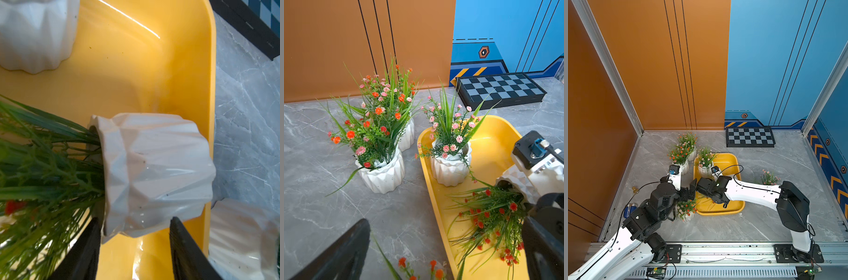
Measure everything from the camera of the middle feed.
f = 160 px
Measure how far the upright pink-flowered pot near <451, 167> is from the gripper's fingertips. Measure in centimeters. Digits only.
22.1
